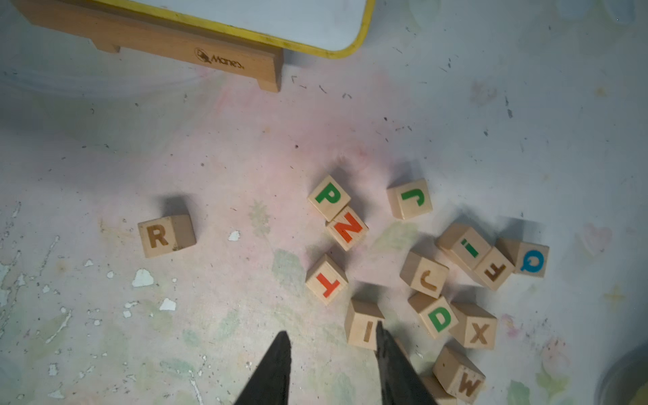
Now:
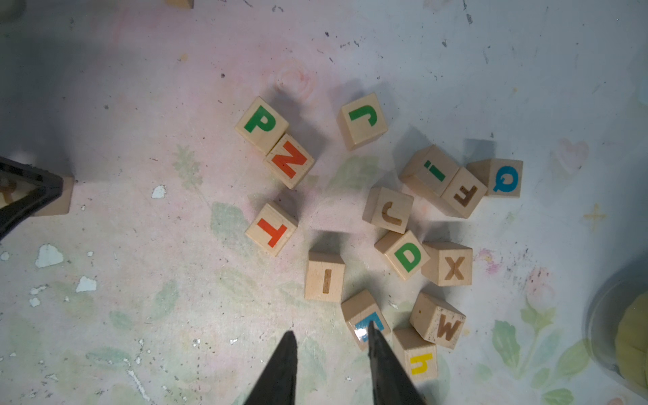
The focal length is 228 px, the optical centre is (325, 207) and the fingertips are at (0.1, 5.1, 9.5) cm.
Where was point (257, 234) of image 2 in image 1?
[315, 285]
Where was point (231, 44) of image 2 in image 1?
[306, 122]
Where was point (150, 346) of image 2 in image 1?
[211, 362]
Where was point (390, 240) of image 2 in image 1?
[425, 300]
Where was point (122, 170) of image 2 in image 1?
[208, 215]
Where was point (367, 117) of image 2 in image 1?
[415, 198]
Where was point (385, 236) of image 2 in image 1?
[418, 294]
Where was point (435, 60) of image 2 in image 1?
[476, 146]
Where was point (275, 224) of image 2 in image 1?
[331, 279]
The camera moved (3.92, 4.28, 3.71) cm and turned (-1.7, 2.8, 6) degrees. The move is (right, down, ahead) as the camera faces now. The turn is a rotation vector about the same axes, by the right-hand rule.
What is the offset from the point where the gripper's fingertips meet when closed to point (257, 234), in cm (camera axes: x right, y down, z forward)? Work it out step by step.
In image 1: (315, 285)
Lens distortion: small
With the camera's turn undone = (315, 285) rotated by (1.7, -2.8, -6) degrees = (312, 279)
Parallax in x = 312 - 257 = 55 px
Pixels from centre = 312 - 325 = -13 px
Depth = (focal length · move right - pixels from centre · move ahead) / parallax = (228 · 3.92 - (-13) · 3.71) / 55 = (893.76 - (-48.23)) / 55 = 941.99 / 55 = 17.1 cm
Right of the camera ≈ -5.2 cm
Down from the camera ≈ 1.9 cm
From the fingertips = (right, down, depth) - fingertips = (-5.2, 1.9, 17.1) - (0.1, 5.1, 9.5) = (-5.3, -3.2, 7.6) cm
Between the fingers? no
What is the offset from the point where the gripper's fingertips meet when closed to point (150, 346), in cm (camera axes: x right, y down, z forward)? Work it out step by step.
In image 1: (211, 362)
Lens distortion: small
With the camera's turn undone = (211, 362) rotated by (1.7, -2.8, -6) degrees = (216, 367)
Parallax in x = 216 - 150 = 66 px
Pixels from centre = 216 - 325 = -109 px
Depth = (focal length · move right - pixels from centre · move ahead) / parallax = (228 · 3.92 - (-109) · 3.71) / 66 = (893.76 - (-404.39)) / 66 = 1298.15 / 66 = 19.7 cm
Right of the camera ≈ -15.3 cm
Down from the camera ≈ 11.2 cm
From the fingertips = (right, down, depth) - fingertips = (-15.3, 11.2, 19.7) - (0.1, 5.1, 9.5) = (-15.4, 6.1, 10.2) cm
Between the fingers? no
